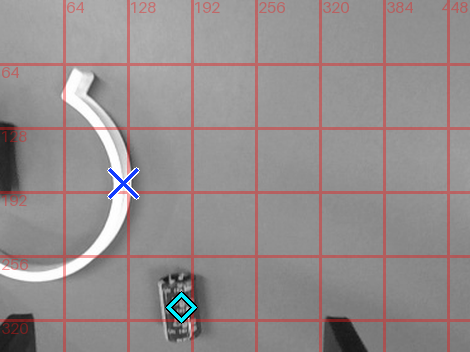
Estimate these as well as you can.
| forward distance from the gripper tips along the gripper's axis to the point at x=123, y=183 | 0.225 metres |
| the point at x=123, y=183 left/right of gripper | Left |
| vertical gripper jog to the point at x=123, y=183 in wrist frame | 0.022 metres up |
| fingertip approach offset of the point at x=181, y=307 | 0.211 metres |
